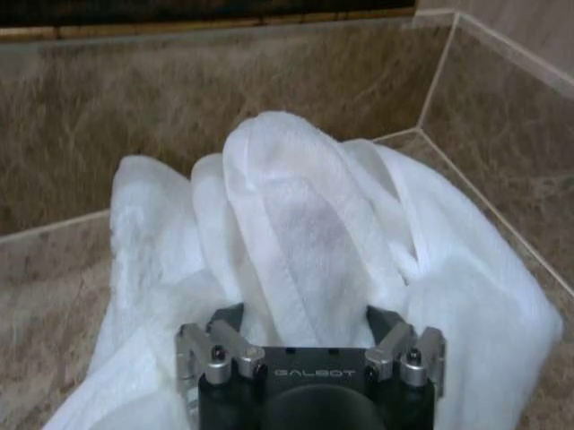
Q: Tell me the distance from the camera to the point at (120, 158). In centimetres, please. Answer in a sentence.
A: Measured from the camera, the point at (120, 158) is 26.7 centimetres away.
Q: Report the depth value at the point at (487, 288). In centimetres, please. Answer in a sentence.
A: From the lens, the point at (487, 288) is about 19.8 centimetres away.
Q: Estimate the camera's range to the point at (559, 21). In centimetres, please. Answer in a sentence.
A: The point at (559, 21) sits 28.8 centimetres from the camera.
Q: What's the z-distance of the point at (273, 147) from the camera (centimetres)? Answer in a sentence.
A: From the viewpoint of this photo, the point at (273, 147) is 22.0 centimetres away.
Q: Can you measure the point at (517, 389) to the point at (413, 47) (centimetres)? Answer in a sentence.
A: The straight-line distance between the point at (517, 389) and the point at (413, 47) is 29.2 centimetres.
